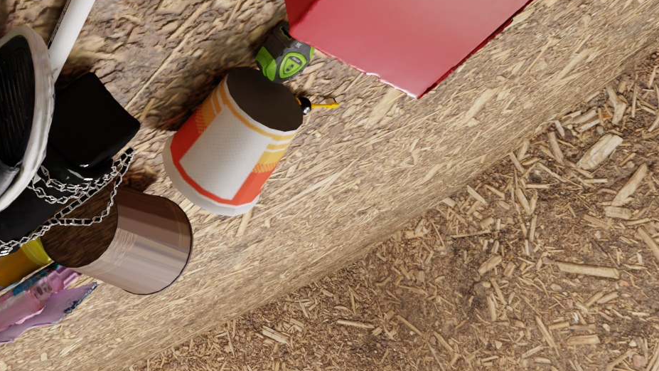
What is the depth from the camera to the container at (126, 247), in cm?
79.1
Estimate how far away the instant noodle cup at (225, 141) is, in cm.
71.1
